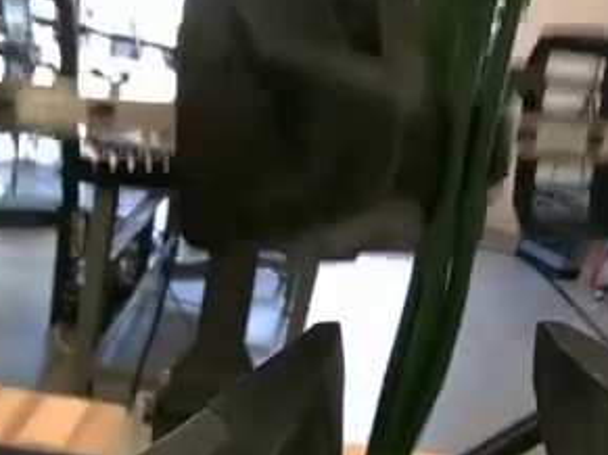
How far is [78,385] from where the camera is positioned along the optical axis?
6.690ft

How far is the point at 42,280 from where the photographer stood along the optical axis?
308.1 cm

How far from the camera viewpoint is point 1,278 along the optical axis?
3.024 m

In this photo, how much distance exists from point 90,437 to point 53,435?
0.035 m

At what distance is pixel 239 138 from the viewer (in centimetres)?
14.2

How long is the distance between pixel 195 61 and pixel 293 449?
9.4cm

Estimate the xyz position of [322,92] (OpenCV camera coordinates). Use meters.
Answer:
(0.004, -0.026, 0.134)

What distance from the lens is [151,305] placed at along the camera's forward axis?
2.655 metres

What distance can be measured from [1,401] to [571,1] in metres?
4.818

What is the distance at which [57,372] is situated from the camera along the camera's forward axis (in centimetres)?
235.6

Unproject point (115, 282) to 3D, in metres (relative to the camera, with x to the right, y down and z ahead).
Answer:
(-0.593, 0.178, 2.236)

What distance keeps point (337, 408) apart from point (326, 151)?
5.9 cm

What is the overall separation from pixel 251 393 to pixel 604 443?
0.042 meters

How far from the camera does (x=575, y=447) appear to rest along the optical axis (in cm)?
8.4

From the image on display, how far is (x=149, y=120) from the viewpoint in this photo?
0.488 feet

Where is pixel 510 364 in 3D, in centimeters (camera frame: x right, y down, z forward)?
(105.7, 69.8, 334.7)

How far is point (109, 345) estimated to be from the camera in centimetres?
220.0
